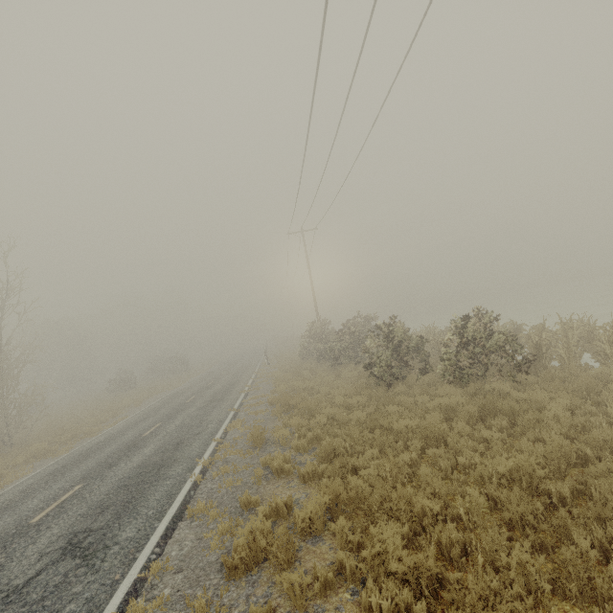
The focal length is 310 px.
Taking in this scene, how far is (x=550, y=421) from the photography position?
6902mm

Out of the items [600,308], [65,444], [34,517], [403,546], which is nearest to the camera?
[403,546]

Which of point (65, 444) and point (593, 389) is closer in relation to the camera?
point (593, 389)

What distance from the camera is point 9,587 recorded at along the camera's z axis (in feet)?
17.0

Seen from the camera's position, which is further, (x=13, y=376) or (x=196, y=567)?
(x=13, y=376)

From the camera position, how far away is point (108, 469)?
9875 millimetres

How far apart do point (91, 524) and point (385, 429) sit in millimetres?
7417

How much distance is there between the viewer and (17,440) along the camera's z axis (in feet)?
60.8

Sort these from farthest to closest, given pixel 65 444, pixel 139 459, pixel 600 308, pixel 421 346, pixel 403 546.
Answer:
pixel 600 308 → pixel 65 444 → pixel 421 346 → pixel 139 459 → pixel 403 546

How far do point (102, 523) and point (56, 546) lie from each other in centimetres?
77

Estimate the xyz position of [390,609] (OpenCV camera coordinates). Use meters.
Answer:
(0.96, 3.48, 3.52)

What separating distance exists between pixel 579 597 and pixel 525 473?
76.1 inches

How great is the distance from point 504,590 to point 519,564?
0.43m

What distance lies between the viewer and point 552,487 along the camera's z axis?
4.88m

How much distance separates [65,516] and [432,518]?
8257 millimetres

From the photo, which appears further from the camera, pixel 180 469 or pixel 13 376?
pixel 13 376

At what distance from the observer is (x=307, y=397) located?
14.0 metres

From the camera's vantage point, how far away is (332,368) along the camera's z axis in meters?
19.6

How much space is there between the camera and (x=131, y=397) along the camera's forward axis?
2734 cm

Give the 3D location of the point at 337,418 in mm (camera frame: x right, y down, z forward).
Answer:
(1012, 3626, 9961)

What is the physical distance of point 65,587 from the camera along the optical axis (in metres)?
4.95
